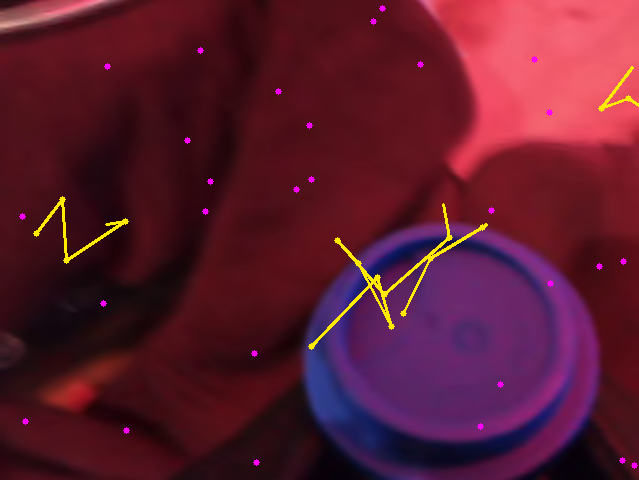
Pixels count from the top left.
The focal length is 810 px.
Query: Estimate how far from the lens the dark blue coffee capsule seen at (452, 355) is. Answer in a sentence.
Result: The dark blue coffee capsule seen at (452, 355) lies at roughly 90 mm from the camera.
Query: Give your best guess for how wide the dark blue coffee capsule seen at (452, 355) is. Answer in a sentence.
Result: To grasp the dark blue coffee capsule seen at (452, 355), the gripper must open about 32 mm.
